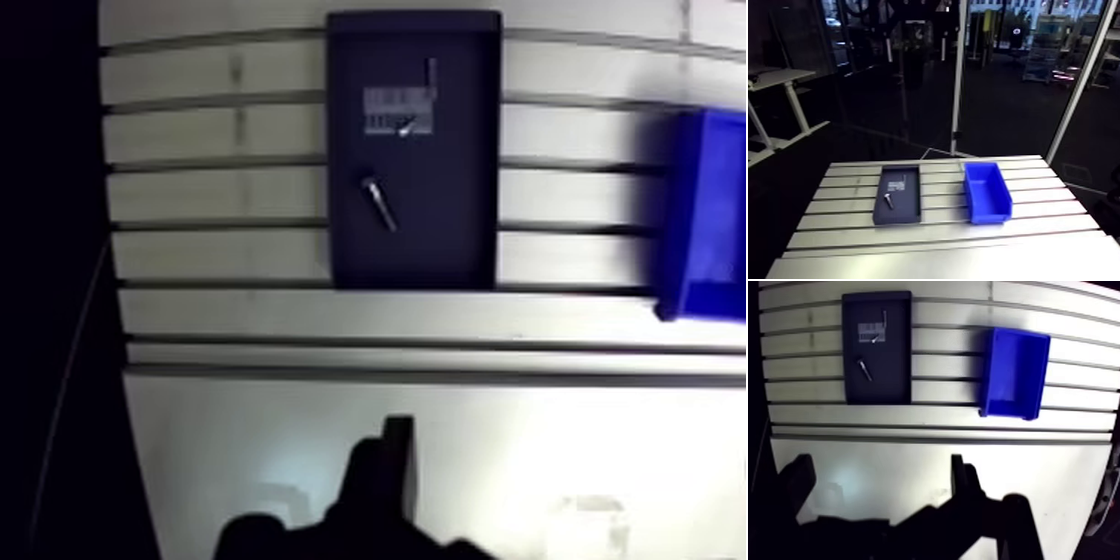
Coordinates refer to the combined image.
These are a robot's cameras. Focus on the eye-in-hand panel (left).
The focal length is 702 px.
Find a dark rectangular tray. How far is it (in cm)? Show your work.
Location: (414, 237)
Edge pixels: (328, 149), (498, 149)
Size in pixels = 498 - 328 = 170 px
Real size: about 12.6 cm
Depth = focal length * real size / size in pixels = 702 * 12.6 / 170 = 52.0 cm
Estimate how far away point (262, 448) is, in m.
0.59
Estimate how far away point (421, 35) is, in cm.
47.8
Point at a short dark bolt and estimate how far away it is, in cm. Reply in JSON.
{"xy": [375, 198], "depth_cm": 51.2}
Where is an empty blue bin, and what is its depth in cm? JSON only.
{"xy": [741, 215], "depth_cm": 53.2}
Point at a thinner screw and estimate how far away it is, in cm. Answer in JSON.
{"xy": [417, 120], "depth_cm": 50.1}
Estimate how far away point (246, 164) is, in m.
0.52
